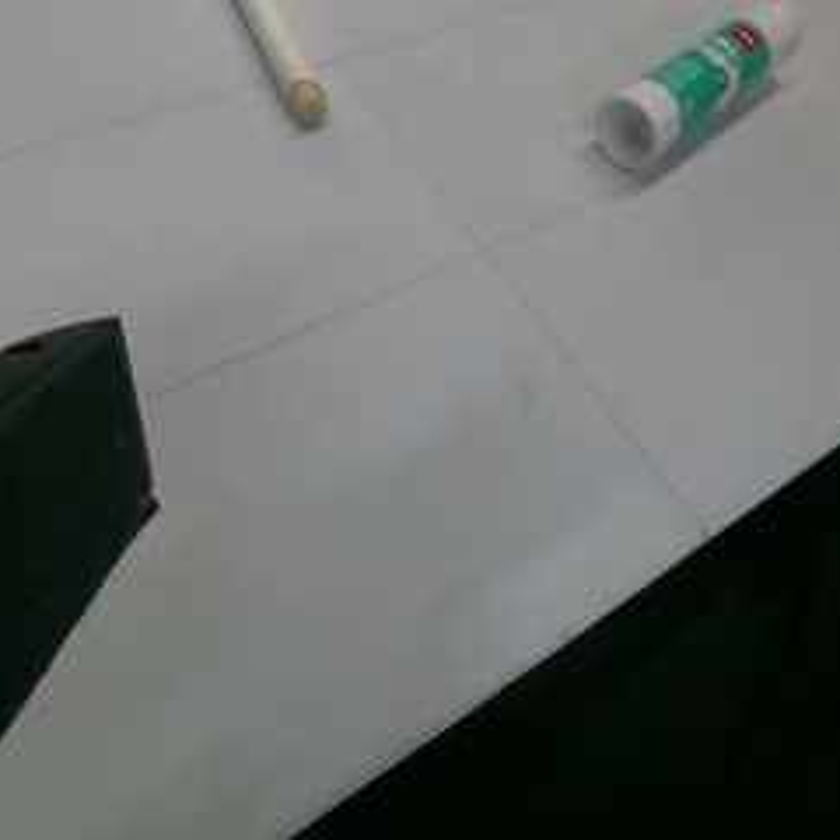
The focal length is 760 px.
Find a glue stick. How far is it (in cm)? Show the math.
Location: (691, 85)
Edge pixels: (683, 54), (720, 109)
Size in the image = √((720 - 683)² + (109 - 54)²) = 66 px
True size ≈ 2.2 cm
Depth = focal length × true size / size in the image = 760 × 2.2 / 66 = 25.3 cm
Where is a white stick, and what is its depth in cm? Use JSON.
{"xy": [302, 92], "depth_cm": 23.8}
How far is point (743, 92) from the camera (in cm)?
29.4
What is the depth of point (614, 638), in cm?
20.1
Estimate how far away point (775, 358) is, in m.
0.237
